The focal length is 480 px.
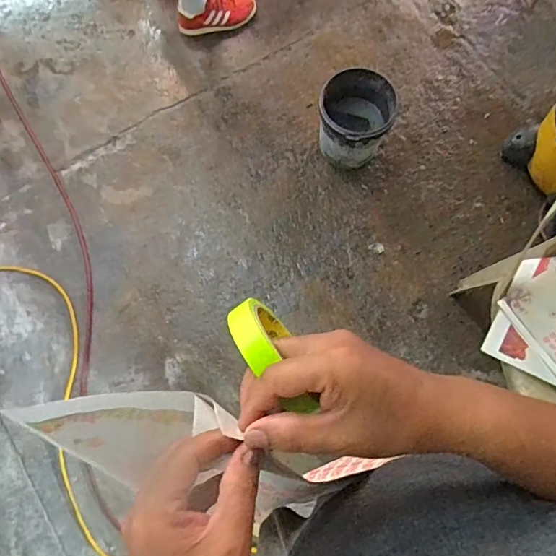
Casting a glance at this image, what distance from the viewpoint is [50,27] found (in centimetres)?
185.0

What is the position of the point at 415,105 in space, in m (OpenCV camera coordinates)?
(0.490, -0.616, 1.708)

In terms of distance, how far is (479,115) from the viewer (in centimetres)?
172.2

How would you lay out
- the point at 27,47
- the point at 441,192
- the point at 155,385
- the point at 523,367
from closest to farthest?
the point at 523,367 → the point at 155,385 → the point at 441,192 → the point at 27,47

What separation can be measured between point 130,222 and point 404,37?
122.0cm

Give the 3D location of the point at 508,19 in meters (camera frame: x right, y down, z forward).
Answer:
(0.928, -1.039, 1.928)

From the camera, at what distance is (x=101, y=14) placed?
187.5 centimetres

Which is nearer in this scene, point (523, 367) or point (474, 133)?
point (523, 367)

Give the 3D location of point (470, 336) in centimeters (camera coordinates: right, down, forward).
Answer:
(58.7, 17.9, 146.0)

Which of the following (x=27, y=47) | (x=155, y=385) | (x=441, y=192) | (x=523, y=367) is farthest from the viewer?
(x=27, y=47)

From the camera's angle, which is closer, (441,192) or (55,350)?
(55,350)

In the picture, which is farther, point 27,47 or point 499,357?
point 27,47

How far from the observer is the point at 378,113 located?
1531 millimetres

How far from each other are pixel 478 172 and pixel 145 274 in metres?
1.173

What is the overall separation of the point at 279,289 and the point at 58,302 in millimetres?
699

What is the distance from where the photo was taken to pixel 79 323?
1497 mm

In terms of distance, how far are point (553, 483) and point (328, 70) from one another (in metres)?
1.692

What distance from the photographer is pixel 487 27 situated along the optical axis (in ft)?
6.174

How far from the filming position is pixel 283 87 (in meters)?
1.738

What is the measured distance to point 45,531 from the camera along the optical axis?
1.354 meters

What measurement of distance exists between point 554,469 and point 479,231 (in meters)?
1.402

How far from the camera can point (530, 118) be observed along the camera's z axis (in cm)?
169.3

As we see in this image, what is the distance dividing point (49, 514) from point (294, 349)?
138.7 centimetres
